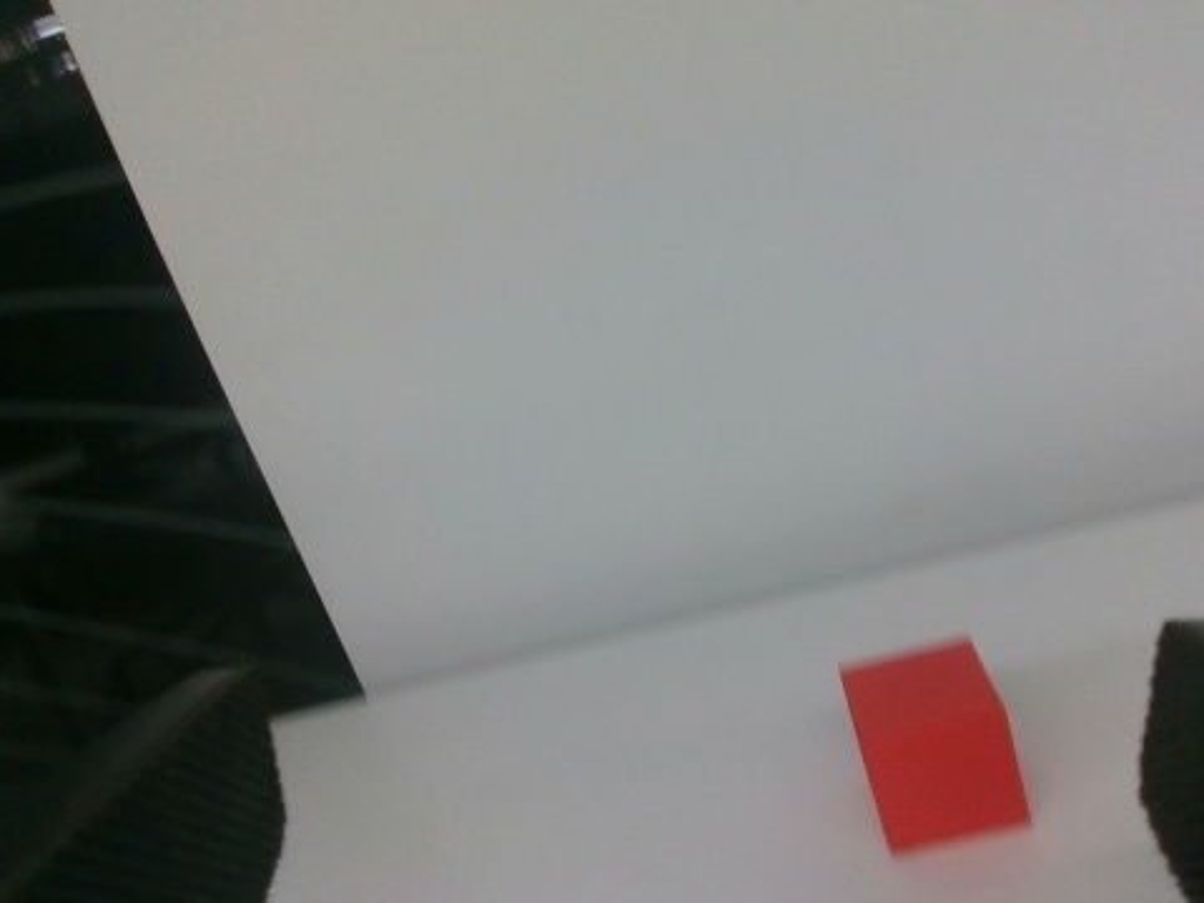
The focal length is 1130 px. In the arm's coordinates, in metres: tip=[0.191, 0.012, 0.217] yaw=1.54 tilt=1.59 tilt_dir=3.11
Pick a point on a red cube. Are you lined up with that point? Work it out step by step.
Red cube: pixel (939, 743)
Spot straight below the gripper: below the image
Gap right in the image ≈ 0.044 m
Gap up in the image ≈ 0.218 m
Image right, in the arm's axes = (cos(yaw), sin(yaw)) = (cos(1.54), sin(1.54)) = (0.031, 1.000)
Image up, in the arm's axes = (-sin(yaw), cos(yaw)) = (-1.000, 0.031)
Move = gap right × image right + gap up × image up = 0.044 × (0.031, 1.000) + 0.218 × (-1.000, 0.031) = (-0.217, 0.051) m
Goal = tip + move = (0.191, 0.012) + (-0.217, 0.051) = (-0.026, 0.063) m
Distance to move = √((-0.217)² + 0.051²) = 0.223 m
Lined up (within 0.02 m)? 0.223 ≥ 0.02, so no
